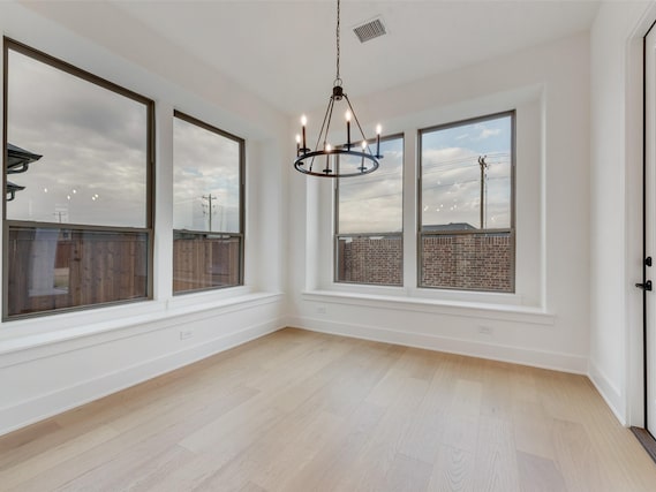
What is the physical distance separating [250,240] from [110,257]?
1.91 m

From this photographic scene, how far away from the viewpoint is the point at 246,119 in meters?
3.95

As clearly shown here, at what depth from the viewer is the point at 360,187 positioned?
459cm

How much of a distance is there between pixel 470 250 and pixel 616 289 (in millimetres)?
1611

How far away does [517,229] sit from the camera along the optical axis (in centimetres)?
343

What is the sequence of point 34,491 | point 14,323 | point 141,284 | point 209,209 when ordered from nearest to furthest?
point 34,491, point 14,323, point 141,284, point 209,209

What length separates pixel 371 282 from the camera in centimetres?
444

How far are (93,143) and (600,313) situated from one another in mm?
4936

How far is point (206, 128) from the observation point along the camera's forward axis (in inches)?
158

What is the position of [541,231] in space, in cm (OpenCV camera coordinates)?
(237, -17, 325)

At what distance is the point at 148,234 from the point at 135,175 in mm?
643

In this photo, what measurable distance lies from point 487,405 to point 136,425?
260 centimetres

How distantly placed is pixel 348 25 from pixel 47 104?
277 cm

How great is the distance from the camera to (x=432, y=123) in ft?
13.0

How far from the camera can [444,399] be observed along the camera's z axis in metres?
2.41

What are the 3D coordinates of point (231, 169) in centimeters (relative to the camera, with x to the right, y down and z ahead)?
(-143, -113, 441)

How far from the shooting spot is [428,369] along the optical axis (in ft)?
9.85

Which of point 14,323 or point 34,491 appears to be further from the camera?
point 14,323

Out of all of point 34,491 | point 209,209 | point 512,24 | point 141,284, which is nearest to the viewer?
point 34,491

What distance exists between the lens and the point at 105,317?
2.85 metres

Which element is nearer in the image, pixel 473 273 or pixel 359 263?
pixel 473 273

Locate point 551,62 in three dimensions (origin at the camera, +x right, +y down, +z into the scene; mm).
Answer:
(2287, -1873, 2987)
